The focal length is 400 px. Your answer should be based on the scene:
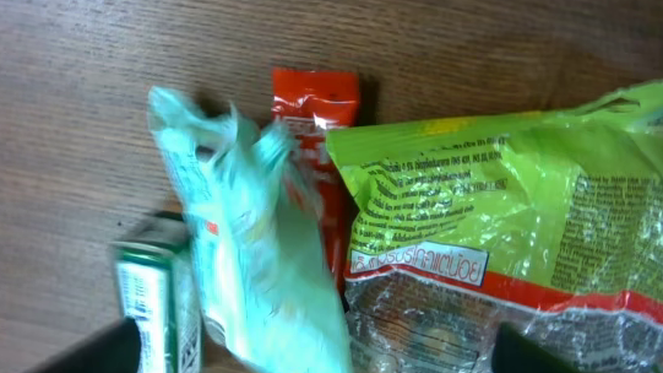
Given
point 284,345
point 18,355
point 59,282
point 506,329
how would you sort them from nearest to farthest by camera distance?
1. point 506,329
2. point 284,345
3. point 59,282
4. point 18,355

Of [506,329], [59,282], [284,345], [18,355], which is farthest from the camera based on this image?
[18,355]

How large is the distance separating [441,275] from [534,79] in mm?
79

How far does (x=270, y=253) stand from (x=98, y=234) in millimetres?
109

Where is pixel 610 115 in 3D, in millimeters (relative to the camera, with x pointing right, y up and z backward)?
(86, 22, -126)

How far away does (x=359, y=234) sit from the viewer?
0.140 m

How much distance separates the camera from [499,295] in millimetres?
139

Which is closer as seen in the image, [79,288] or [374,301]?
[374,301]

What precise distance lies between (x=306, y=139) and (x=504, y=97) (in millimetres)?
76

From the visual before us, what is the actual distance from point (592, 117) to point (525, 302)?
0.064 m

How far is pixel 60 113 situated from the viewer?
0.165 metres

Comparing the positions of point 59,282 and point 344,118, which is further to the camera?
point 59,282

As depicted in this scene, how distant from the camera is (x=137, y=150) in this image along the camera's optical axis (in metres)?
0.169

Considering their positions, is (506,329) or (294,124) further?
(294,124)

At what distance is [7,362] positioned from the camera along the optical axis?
0.745ft

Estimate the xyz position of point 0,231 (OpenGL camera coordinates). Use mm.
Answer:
(-166, -22, -191)

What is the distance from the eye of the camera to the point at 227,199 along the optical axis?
0.123m

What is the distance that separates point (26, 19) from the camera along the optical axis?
151mm

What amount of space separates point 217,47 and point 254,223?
7.3cm

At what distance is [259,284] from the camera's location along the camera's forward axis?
131 mm

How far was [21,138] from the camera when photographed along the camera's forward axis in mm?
171

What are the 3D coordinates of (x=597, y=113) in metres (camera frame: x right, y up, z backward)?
(0.083, 0.023, -0.127)
